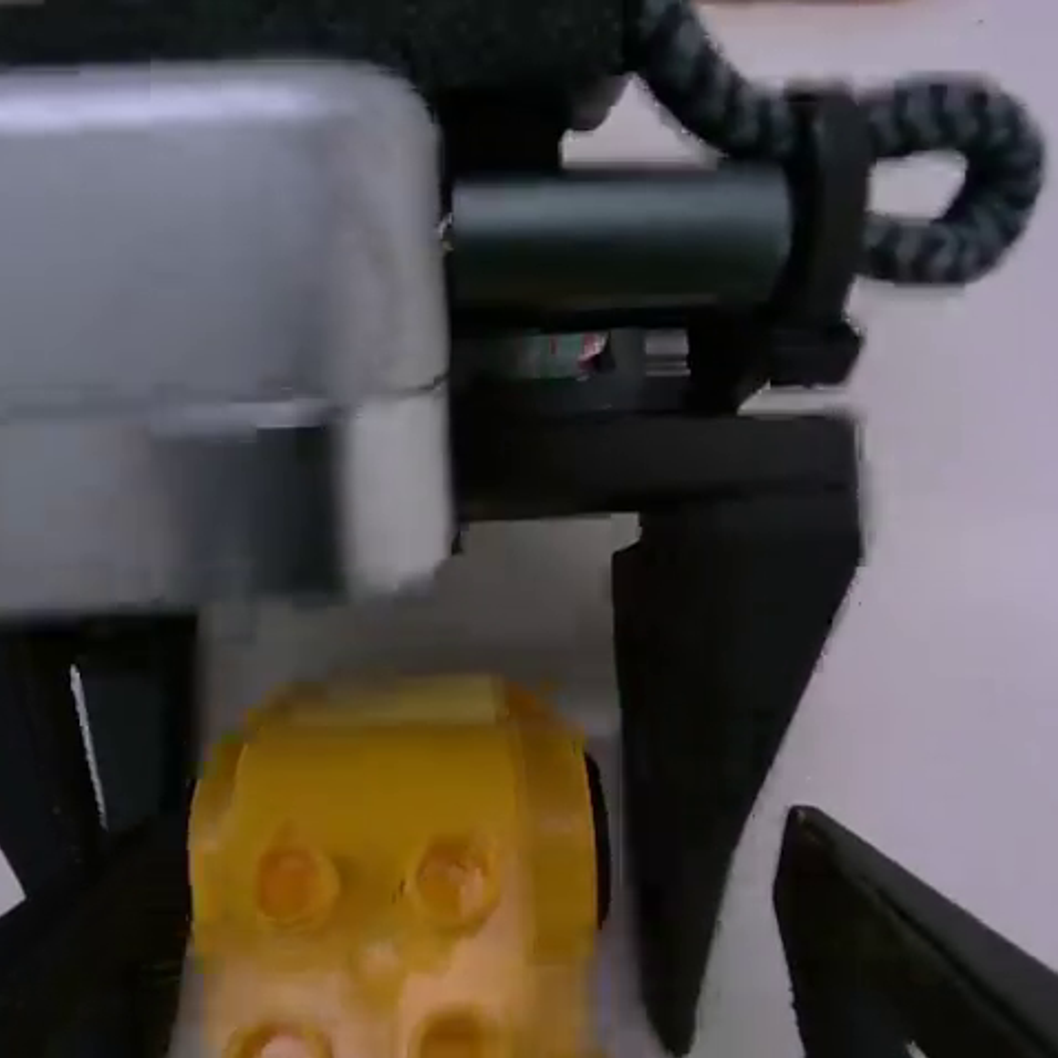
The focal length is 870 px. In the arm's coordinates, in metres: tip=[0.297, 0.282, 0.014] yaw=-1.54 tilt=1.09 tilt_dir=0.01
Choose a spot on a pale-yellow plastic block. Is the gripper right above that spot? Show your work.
Pale-yellow plastic block: at (392, 853)
Where the gripper would land: (478, 859)
Error right in the image: about -0.009 m
Error up in the image: about -0.001 m
Image right, in the arm's axes = (cos(yaw), sin(yaw)) = (cos(-1.54), sin(-1.54)) = (0.031, -1.000)
Image up, in the arm's axes = (-sin(yaw), cos(yaw)) = (1.000, 0.031)
Move = error right * image right + error up * image up = -0.009 * (0.031, -1.000) + (-0.001) * (1.000, 0.031) = (-0.001, 0.009) m
New position = tip + move = (0.297, 0.282) + (-0.001, 0.009) = (0.296, 0.291) m
Distance to move = sqrt((-0.001)^2 + 0.009^2) = 0.009 m
Lined up (within 0.02 m)? 0.009 < 0.02, so yes
